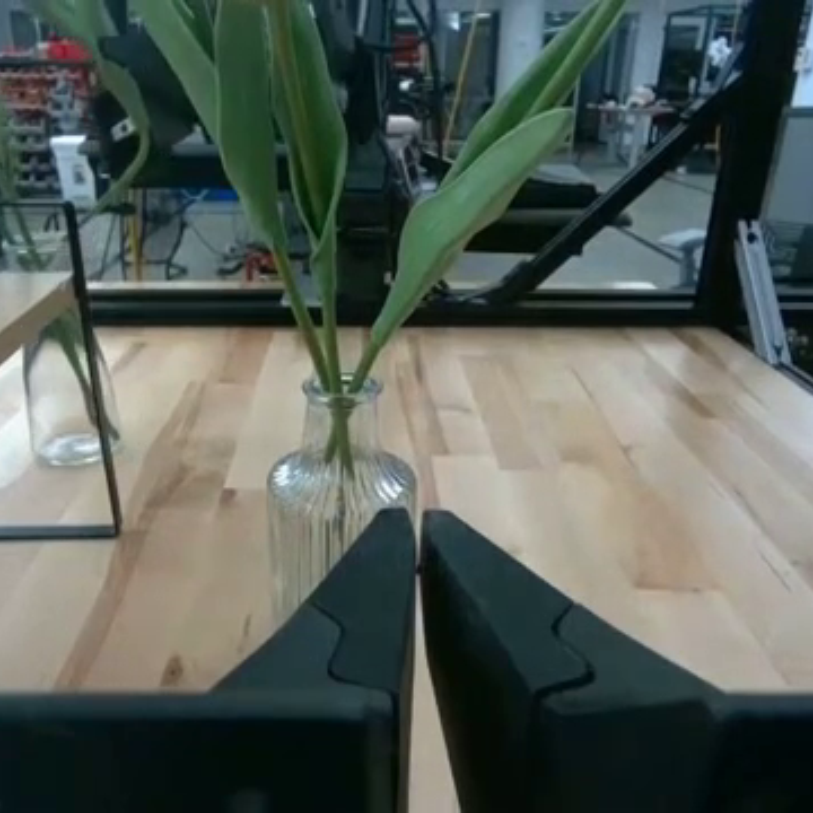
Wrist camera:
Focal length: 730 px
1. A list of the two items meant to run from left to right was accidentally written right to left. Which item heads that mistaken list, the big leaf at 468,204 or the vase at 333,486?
the big leaf
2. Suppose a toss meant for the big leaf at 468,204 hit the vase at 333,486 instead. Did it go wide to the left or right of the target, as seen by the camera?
left
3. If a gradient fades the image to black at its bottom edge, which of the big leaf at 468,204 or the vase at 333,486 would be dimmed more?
the vase
